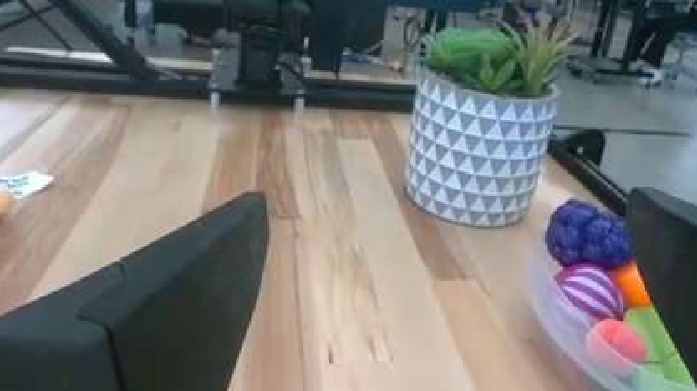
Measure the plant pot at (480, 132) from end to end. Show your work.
True span ~ 12.0 cm
Edge pixels: (410, 141), (542, 160)
Apparent span = sqrt((542 - 410)**2 + (160 - 141)**2) = 133 px
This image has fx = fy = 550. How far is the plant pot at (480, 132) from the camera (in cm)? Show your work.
Depth = focal length * true span / apparent span = 550 * 12.0 / 133 = 49.6 cm
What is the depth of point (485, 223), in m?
0.490
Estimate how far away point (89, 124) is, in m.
0.580
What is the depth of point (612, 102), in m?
4.208
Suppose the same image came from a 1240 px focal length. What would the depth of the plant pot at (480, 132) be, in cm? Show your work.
Depth = focal length * true span / apparent span = 1240 * 12.0 / 133 = 111.9 cm
